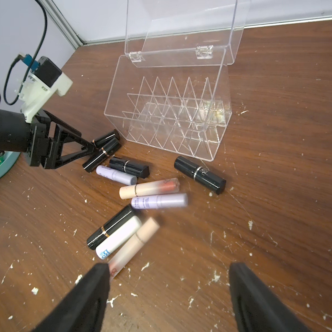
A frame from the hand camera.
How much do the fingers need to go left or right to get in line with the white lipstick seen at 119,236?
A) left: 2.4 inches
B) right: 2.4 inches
A) left: 2.4 inches
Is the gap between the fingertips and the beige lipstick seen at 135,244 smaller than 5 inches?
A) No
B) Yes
A) No
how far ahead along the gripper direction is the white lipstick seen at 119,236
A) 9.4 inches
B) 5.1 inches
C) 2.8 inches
B) 5.1 inches
